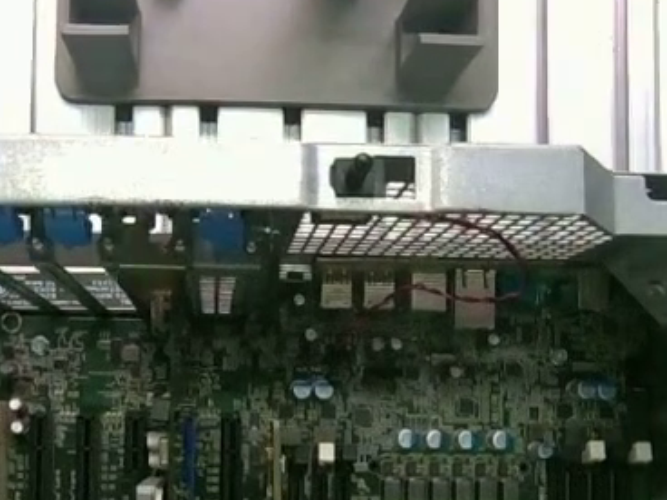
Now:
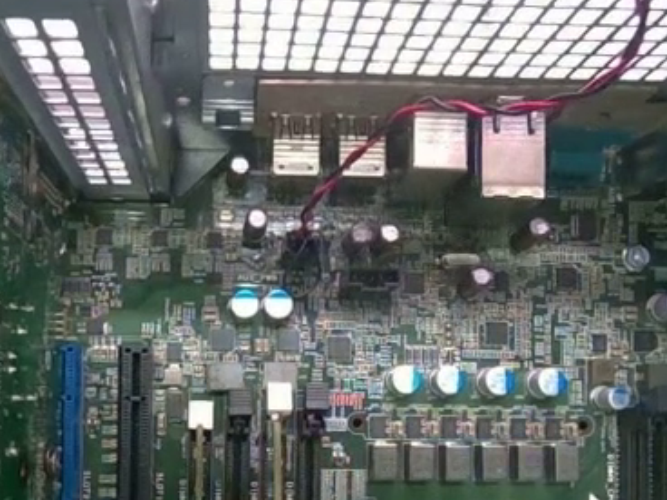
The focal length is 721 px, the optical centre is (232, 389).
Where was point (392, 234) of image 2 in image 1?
[398, 345]
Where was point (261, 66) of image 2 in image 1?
[319, 252]
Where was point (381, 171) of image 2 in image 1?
[391, 307]
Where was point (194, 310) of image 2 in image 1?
[267, 391]
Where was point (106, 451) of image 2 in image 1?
[210, 485]
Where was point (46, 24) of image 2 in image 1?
[222, 277]
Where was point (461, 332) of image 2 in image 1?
[443, 405]
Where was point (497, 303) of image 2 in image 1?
[467, 386]
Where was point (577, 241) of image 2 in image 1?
[520, 344]
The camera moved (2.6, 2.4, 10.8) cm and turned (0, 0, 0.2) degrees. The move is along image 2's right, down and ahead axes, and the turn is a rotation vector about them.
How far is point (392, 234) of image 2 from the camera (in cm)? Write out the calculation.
In image 1: (398, 345)
Lens distortion: small
Without the rotation = (398, 345) rotated by (0, 0, -0.2) degrees = (398, 344)
Parallax in y = 344 - 234 = 110 px
Pixels from centre = 344 - 389 = -45 px
Depth = (focal length · move down - pixels from centre · move ahead) / parallax = (721 · 2.4 - (-45) · 10.8) / 110 = (1730.4 - (-486)) / 110 = 2216.4 / 110 = 20.1 cm
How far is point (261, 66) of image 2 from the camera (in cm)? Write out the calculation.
In image 1: (319, 252)
Lens distortion: small
Without the rotation = (319, 252) rotated by (0, 0, -0.2) degrees = (319, 252)
Parallax in y = 252 - 66 = 186 px
Pixels from centre = 252 - 389 = -137 px
Depth = (focal length · move down - pixels from centre · move ahead) / parallax = (721 · 2.4 - (-137) · 10.8) / 186 = (1730.4 - (-1479.6)) / 186 = 3210 / 186 = 17.3 cm
